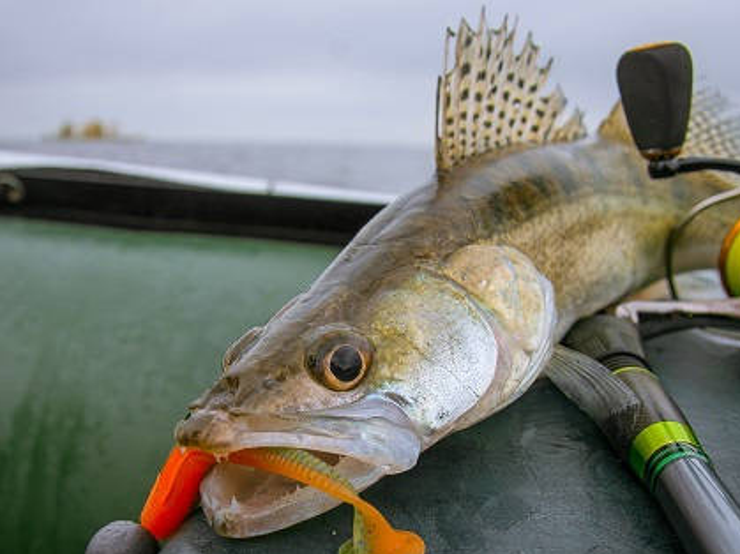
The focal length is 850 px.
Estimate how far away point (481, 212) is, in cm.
35.9
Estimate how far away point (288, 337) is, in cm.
27.9
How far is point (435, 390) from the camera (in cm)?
28.8
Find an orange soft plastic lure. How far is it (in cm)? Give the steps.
Location: (302, 468)
Endpoints: (161, 471), (422, 542)
Apparent size = sqrt((422 - 161)^2 + (542 - 471)^2) = 270 px
Real size: about 8.0 cm
Distance from the camera = focal length * real size / apparent size = 850 * 8.0 / 270 = 25.2 cm
